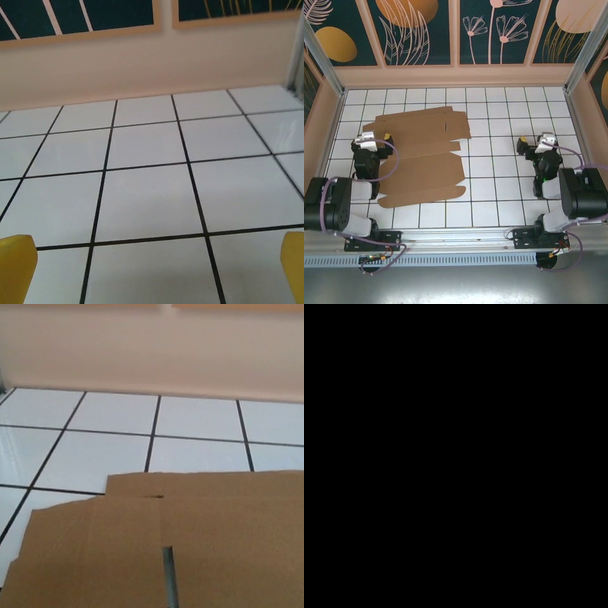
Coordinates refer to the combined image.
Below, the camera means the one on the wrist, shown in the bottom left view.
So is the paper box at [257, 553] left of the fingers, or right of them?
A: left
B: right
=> B
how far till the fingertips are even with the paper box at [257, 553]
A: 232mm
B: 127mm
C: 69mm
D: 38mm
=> B
